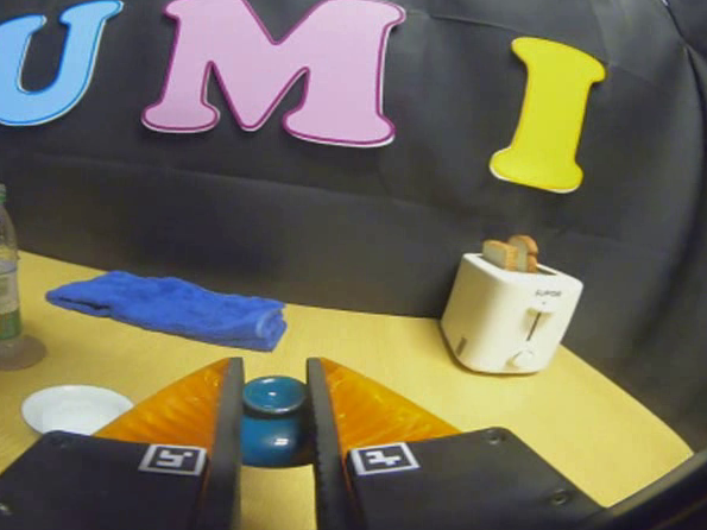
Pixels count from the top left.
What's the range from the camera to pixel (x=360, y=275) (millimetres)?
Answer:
Close to 587mm.
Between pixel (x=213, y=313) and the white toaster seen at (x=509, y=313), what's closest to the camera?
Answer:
The white toaster seen at (x=509, y=313) is nearer.
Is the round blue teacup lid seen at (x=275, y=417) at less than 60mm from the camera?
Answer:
No.
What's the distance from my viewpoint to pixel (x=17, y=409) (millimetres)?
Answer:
It's about 167mm away.
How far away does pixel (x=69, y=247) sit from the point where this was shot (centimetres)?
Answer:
53.6cm, roughly.
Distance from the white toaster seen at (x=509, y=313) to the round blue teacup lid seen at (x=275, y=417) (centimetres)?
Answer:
I'd say 36.4cm.
